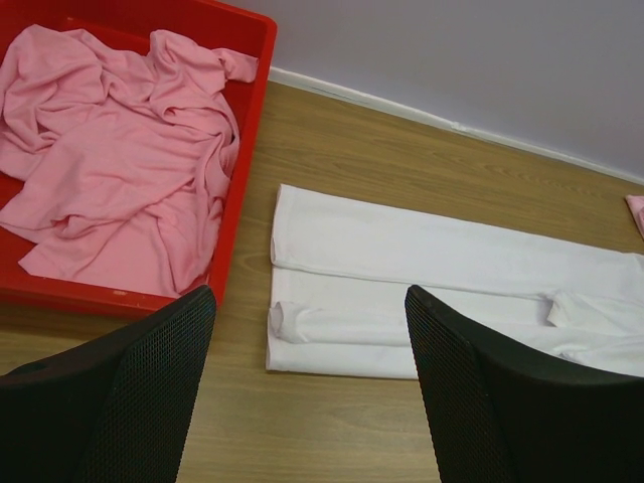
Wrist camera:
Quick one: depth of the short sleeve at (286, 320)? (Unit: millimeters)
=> It's about 374 millimeters away.
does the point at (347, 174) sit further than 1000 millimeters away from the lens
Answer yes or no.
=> No
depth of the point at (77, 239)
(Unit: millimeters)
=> Close to 360 millimeters.
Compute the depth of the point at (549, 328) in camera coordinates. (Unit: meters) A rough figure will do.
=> Depth: 0.48 meters.
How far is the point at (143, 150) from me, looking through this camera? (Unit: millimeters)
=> It's about 441 millimeters away.
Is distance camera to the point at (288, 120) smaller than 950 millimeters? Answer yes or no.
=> Yes
